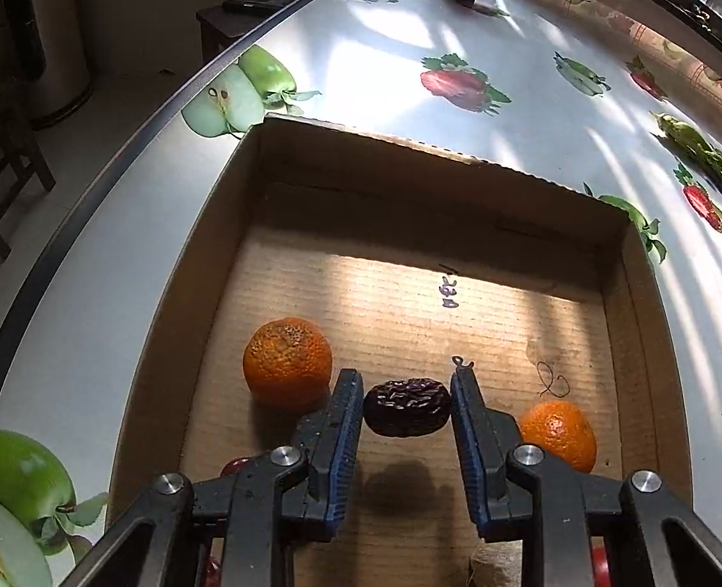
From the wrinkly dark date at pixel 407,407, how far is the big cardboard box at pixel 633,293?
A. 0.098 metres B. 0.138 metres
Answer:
B.
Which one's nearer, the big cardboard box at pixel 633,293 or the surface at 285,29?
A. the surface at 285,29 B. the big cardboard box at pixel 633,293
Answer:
B.
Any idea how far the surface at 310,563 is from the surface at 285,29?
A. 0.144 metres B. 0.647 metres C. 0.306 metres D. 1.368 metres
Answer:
C.
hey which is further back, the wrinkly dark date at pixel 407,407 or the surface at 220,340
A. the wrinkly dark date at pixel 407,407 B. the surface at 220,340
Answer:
B.
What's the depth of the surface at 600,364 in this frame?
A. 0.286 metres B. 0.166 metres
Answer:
B.
